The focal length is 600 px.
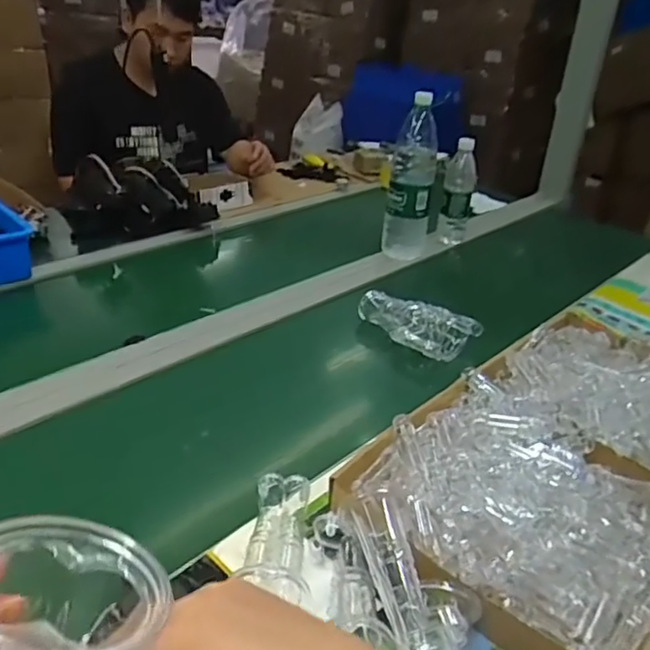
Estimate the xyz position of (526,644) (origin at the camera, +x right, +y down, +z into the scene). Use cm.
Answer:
(16.5, 26.2, 49.1)

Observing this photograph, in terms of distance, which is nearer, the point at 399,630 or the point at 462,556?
the point at 399,630

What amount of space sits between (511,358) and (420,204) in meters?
0.511

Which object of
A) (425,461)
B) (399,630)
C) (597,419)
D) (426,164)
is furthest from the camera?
(426,164)

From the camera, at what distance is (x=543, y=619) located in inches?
19.45

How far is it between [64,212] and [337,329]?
2.145 ft

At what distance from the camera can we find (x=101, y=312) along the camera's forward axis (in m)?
1.295

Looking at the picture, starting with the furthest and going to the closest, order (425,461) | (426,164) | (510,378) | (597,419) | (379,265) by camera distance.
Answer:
1. (379,265)
2. (426,164)
3. (510,378)
4. (597,419)
5. (425,461)

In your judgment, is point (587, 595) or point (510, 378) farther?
point (510, 378)

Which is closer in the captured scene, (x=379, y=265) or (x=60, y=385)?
(x=60, y=385)

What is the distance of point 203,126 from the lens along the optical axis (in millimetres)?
1846

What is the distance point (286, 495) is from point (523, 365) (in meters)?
0.400

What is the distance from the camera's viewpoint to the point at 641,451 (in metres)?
0.674

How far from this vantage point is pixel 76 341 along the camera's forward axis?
125.6cm

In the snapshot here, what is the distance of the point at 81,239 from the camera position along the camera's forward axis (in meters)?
1.250

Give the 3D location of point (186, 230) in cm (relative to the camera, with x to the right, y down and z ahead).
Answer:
(-31.3, -21.3, 134.9)

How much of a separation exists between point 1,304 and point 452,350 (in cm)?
82.5

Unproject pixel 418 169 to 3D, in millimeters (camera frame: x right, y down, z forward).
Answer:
(187, -311, 1195)

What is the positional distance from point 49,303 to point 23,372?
5.65 inches

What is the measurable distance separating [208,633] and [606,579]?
41.2 cm

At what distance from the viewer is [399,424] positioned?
677 millimetres

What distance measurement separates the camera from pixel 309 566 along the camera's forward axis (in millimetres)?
584

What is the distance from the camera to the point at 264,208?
1518mm
